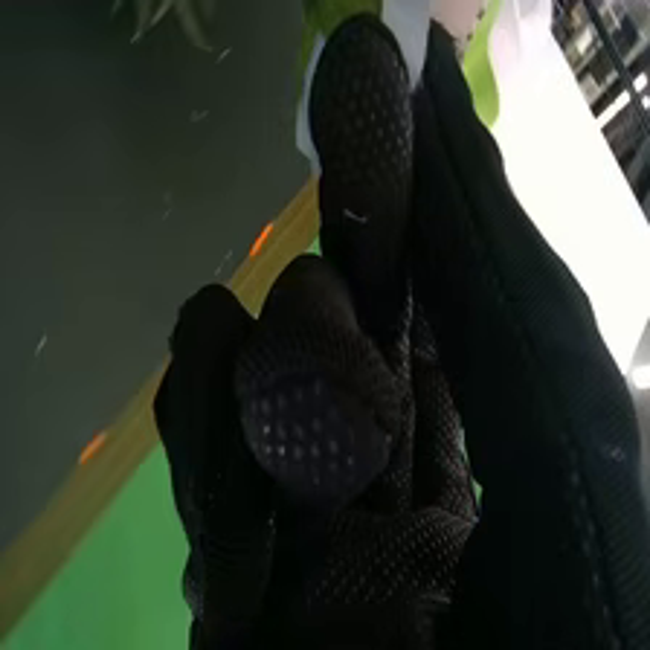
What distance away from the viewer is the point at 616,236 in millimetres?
2389

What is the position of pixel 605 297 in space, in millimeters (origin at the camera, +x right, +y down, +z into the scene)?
(1989, -102, 2333)

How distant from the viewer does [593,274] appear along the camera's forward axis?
235.0 cm

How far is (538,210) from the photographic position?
2.402 m

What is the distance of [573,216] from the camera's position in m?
2.403

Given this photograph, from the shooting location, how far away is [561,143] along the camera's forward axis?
8.049 ft

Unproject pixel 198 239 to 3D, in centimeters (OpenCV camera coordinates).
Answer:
(-8.8, -3.2, 22.2)

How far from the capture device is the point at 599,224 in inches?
94.40

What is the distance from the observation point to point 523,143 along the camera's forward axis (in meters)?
2.438

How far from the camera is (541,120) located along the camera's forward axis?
8.059ft

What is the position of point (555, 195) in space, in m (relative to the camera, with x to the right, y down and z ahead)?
(1.692, -0.531, 2.417)

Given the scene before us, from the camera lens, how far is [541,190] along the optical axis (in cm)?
241.8
